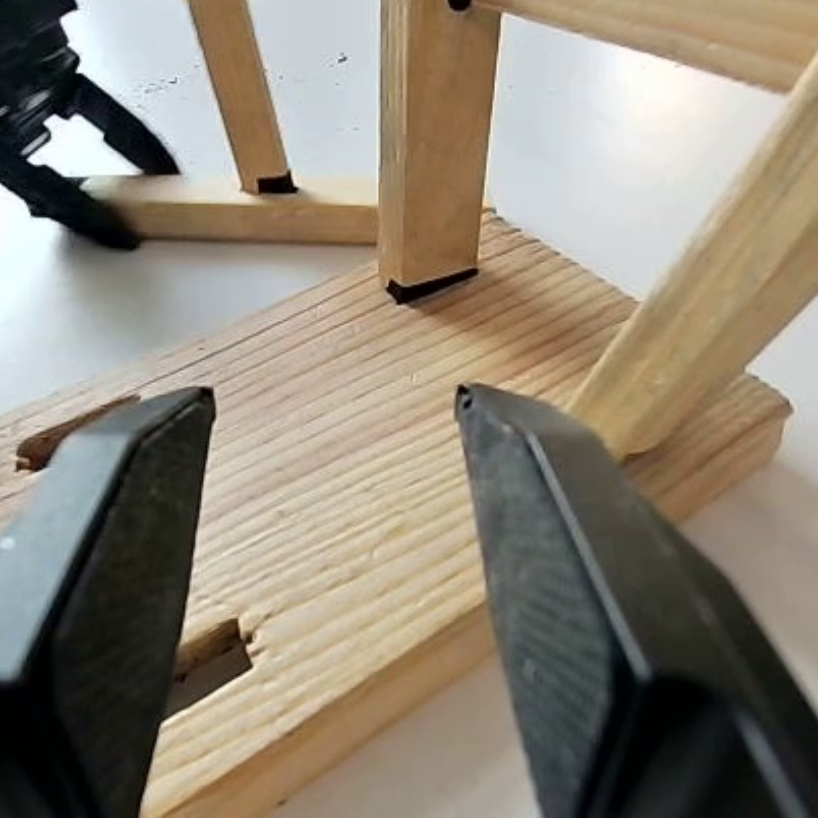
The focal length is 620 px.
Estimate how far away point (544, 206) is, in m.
0.305
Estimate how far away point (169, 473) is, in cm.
8.3
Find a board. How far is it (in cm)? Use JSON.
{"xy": [338, 595], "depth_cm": 14.8}
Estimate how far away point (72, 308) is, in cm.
28.3
